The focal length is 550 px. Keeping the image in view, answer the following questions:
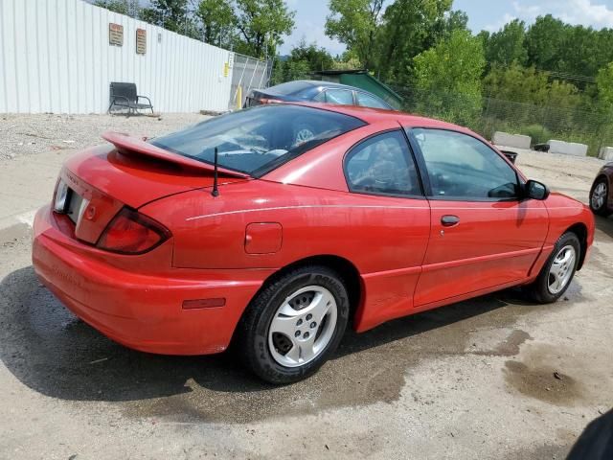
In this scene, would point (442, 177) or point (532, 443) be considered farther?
point (442, 177)

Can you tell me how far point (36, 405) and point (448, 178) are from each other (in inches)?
109

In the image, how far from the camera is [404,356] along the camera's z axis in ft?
11.9

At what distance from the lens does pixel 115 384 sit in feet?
9.48

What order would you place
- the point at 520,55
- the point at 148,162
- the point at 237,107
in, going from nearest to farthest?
the point at 148,162, the point at 237,107, the point at 520,55

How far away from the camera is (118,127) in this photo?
40.1 feet

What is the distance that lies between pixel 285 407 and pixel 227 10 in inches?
1873

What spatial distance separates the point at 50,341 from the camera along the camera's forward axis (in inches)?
127

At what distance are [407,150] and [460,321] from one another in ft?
5.26

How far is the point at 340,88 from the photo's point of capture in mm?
11188

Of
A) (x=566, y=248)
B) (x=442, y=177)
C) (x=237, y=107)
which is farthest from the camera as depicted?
(x=237, y=107)

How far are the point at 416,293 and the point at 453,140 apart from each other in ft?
3.81

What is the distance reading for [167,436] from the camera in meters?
2.55

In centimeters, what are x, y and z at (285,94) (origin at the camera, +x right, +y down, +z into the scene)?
(-39, -257, 1047)

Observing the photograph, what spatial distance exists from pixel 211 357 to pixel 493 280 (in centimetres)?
217

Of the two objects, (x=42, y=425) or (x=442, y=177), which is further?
(x=442, y=177)

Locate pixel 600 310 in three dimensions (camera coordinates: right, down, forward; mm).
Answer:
(2624, 715, 4938)

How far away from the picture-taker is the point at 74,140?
946cm

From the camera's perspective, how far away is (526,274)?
4.46 meters

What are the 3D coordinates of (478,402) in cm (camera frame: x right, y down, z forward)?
(99, 100, 319)

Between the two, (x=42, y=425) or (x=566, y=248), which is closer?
(x=42, y=425)

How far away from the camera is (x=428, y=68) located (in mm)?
30453

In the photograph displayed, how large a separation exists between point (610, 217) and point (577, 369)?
6.92 metres
